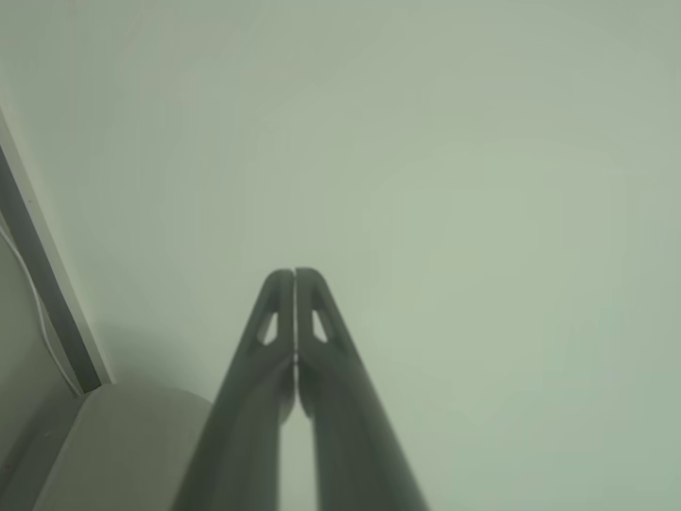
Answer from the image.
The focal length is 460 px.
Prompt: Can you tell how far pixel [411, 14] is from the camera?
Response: about 525 mm

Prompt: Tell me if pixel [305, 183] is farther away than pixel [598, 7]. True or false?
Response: true

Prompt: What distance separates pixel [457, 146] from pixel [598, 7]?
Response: about 216 mm

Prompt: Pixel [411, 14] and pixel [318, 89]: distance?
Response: about 138 mm

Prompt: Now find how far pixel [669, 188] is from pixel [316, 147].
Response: about 473 mm

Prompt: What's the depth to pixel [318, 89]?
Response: about 576 mm

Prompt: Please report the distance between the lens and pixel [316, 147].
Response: about 621 mm

